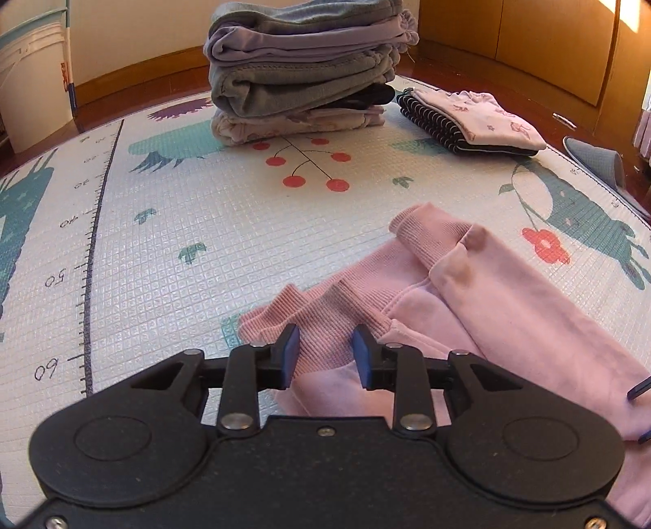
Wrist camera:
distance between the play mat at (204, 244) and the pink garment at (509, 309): 23.4 centimetres
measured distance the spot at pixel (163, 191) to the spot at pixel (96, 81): 112.3 centimetres
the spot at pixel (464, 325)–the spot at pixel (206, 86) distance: 83.3 centimetres
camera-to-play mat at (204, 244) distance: 23.5 centimetres
